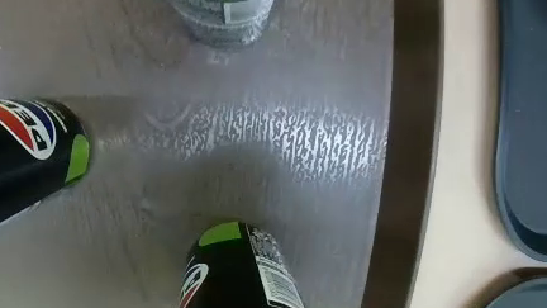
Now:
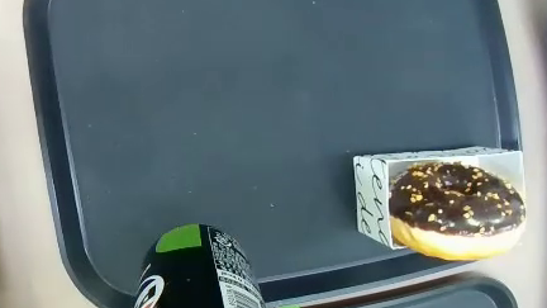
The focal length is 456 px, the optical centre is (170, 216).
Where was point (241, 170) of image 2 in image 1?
out of view
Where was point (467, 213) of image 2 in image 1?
out of view
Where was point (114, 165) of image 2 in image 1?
[545, 89]
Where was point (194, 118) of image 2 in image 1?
out of view
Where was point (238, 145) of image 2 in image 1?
out of view
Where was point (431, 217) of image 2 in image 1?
out of view
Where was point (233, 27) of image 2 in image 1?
out of view
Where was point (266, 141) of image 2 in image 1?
out of view
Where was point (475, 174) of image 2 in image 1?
out of view
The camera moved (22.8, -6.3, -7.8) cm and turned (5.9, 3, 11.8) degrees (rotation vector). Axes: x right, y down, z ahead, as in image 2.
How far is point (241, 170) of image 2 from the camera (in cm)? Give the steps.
In image 1: out of view, so can't triangulate
Estimated depth ≈ 29.3 cm
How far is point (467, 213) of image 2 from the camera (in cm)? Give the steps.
In image 1: out of view, so can't triangulate
Estimated depth ≈ 21.5 cm
